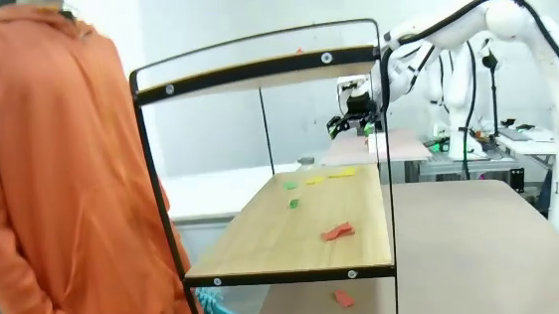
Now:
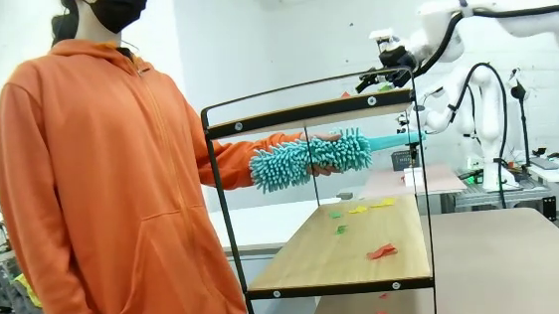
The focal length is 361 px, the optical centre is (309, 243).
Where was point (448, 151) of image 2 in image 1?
[413, 117]
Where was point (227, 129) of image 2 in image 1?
[158, 93]
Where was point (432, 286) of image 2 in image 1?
[393, 275]
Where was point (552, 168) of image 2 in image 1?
[521, 140]
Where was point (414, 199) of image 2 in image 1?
[376, 169]
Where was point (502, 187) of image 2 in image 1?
[468, 156]
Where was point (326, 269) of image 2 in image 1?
[274, 253]
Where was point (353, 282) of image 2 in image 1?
[303, 270]
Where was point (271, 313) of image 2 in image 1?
hidden
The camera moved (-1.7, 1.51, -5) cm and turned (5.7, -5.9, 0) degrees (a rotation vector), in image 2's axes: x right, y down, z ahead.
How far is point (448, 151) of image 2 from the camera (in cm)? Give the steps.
Same point in image 1: (413, 117)
Lens distortion: too large to triangulate
Depth by eye: about 323.7 cm
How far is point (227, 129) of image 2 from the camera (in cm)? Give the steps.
Same point in image 1: (158, 93)
Lens distortion: too large to triangulate
Depth by eye: about 33.4 cm
